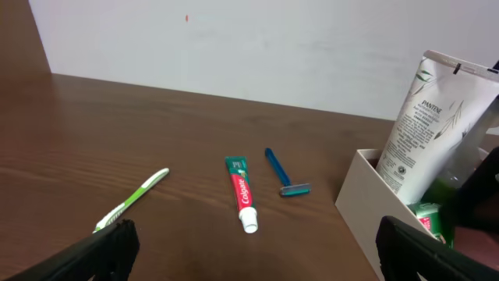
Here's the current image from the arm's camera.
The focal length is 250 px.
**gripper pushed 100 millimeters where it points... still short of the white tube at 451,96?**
yes

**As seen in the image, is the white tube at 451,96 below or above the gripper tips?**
above

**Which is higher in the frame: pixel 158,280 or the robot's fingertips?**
the robot's fingertips

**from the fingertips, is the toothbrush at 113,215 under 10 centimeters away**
no

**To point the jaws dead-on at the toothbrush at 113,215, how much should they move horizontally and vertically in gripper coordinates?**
left by 159 millimeters / down by 131 millimeters

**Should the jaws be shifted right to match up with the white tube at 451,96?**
yes

